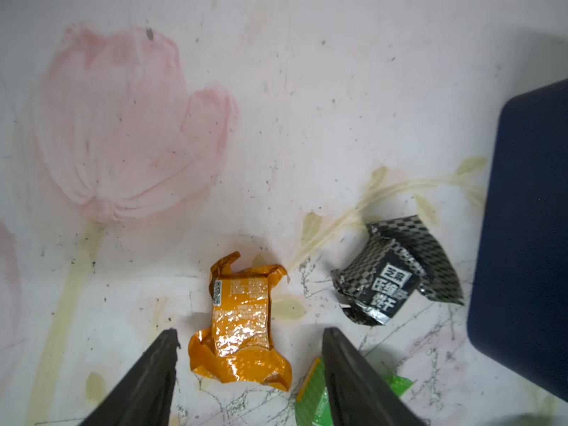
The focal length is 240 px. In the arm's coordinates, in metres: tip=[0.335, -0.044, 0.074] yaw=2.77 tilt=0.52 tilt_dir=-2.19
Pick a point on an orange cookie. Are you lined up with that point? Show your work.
Orange cookie: pixel (241, 325)
Where the gripper would land: (240, 305)
Gap right in the picture ≈ 0.001 m
Gap up in the picture ≈ -0.010 m
Picture right, in the arm's axes = (cos(yaw), sin(yaw)) = (cos(2.77), sin(2.77)) = (-0.932, 0.363)
Picture up, in the arm's axes = (-sin(yaw), cos(yaw)) = (-0.363, -0.932)
Move = gap right · picture right + gap up · picture up = 0.001 · (-0.932, 0.363) + (-0.010) · (-0.363, -0.932) = (0.003, 0.010) m
Goal = tip + move = (0.335, -0.044) + (0.003, 0.010) = (0.338, -0.034) m
Distance to move = √(0.003² + 0.010²) = 0.010 m
Lined up (within 0.02 m)? 0.010 < 0.02, so yes
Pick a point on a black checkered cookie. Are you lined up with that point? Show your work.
Black checkered cookie: pixel (393, 280)
Where the gripper would land: (240, 305)
Gap right in the picture ≈ 0.093 m
Gap up in the picture ≈ 0.010 m
Picture right, in the arm's axes = (cos(yaw), sin(yaw)) = (cos(2.77), sin(2.77)) = (-0.932, 0.363)
Picture up, in the arm's axes = (-sin(yaw), cos(yaw)) = (-0.363, -0.932)
Move = gap right · picture right + gap up · picture up = 0.093 · (-0.932, 0.363) + 0.010 · (-0.363, -0.932) = (-0.090, 0.024) m
Goal = tip + move = (0.335, -0.044) + (-0.090, 0.024) = (0.245, -0.020) m
Distance to move = √((-0.090)² + 0.024²) = 0.093 m
Lined up (within 0.02 m)? 0.093 ≥ 0.02, so no
